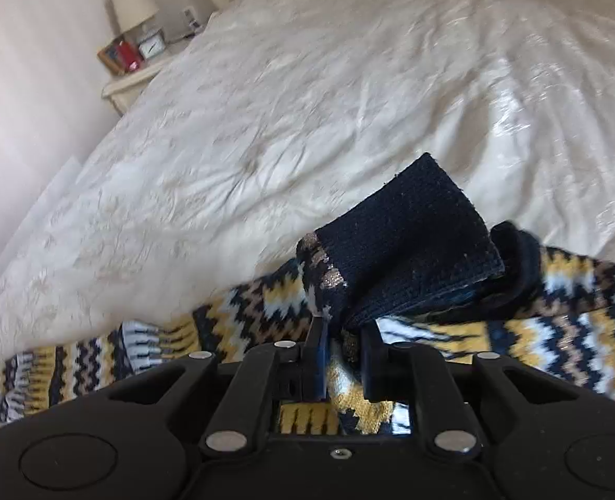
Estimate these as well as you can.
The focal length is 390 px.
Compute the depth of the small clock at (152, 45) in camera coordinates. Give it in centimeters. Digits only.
138.6
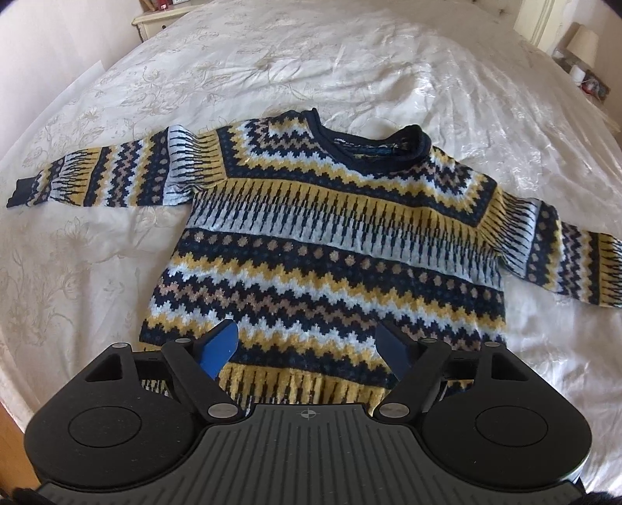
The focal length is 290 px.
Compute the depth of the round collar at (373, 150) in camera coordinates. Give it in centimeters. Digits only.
37.2
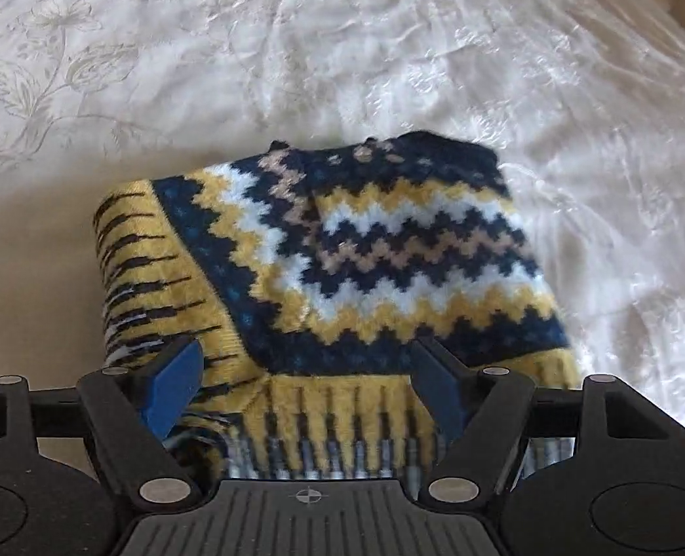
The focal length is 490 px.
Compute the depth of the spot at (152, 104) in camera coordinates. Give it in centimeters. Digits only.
27.6
